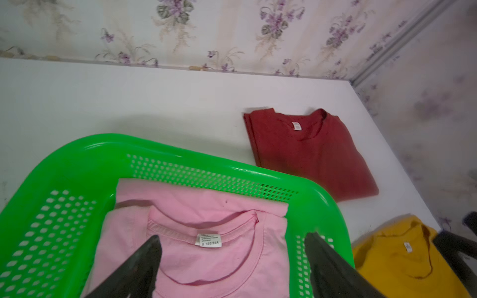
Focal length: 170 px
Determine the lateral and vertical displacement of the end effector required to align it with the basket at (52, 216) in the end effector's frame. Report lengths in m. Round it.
left: 0.19 m, then down: 0.05 m
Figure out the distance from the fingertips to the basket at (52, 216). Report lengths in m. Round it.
0.21 m
